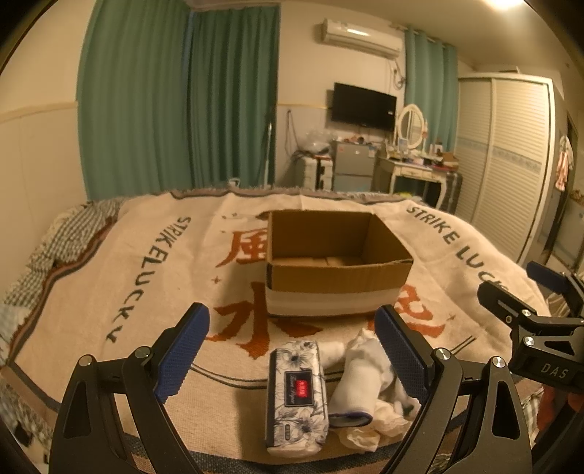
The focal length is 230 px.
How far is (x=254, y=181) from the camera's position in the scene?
2.29m

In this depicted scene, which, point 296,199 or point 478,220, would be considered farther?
point 478,220

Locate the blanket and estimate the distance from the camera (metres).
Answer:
[145, 291], 0.310 metres

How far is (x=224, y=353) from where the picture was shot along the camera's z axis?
272mm

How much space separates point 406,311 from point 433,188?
241.1 cm

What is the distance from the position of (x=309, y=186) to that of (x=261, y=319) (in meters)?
1.73

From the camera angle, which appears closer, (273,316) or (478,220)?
(273,316)

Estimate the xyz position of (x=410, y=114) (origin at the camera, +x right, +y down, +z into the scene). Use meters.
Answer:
(1.325, -1.434, 1.898)

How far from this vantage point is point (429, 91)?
1751mm

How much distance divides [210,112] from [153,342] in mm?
2287

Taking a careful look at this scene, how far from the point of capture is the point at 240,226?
0.57 metres

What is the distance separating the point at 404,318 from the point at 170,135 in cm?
201.3

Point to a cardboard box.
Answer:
(337, 262)

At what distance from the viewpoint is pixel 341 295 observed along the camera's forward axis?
296mm

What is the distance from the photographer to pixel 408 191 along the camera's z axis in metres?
2.23

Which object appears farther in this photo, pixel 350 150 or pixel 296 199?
pixel 350 150

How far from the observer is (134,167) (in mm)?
1112

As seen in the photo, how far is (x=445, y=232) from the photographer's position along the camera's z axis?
1.536 ft

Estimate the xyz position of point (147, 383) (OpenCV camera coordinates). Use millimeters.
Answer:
(-47, 46, 53)
